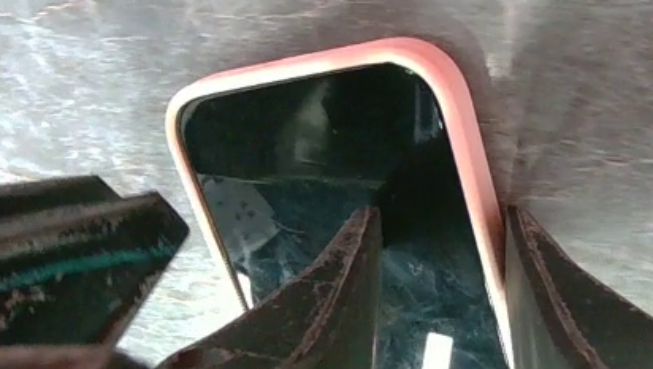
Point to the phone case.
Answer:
(309, 64)

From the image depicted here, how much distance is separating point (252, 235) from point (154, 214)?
0.121 ft

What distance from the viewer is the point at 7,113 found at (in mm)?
219

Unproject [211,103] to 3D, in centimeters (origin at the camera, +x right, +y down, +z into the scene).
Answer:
(-2.7, -2.0, 17.0)

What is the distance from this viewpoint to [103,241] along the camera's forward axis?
5.53 inches

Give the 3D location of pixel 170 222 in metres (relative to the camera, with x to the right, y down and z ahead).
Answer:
(-0.032, 0.008, 0.154)

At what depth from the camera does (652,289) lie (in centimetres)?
13.8

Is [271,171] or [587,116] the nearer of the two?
[587,116]

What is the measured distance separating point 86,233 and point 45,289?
0.46 inches

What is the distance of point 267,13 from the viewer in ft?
0.516

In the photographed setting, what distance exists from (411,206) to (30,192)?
3.10 inches

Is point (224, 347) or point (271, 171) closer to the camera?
point (224, 347)

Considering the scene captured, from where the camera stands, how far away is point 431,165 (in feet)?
0.473

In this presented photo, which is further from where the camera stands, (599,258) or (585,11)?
(599,258)

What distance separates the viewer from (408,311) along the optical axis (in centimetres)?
16.6

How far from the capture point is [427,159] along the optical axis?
0.473 feet

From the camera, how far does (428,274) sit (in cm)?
15.8

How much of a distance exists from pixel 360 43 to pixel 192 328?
115 millimetres
